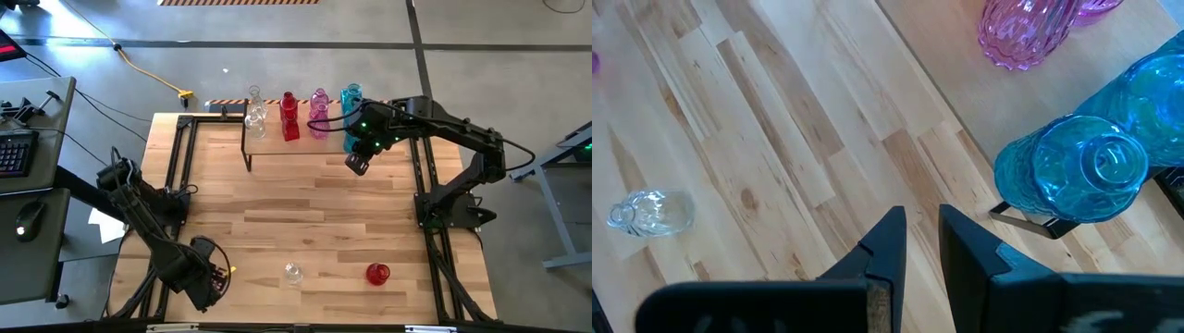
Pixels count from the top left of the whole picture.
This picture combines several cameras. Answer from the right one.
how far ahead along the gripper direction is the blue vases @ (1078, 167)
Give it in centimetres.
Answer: 4.3
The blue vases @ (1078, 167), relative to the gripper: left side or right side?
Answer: right
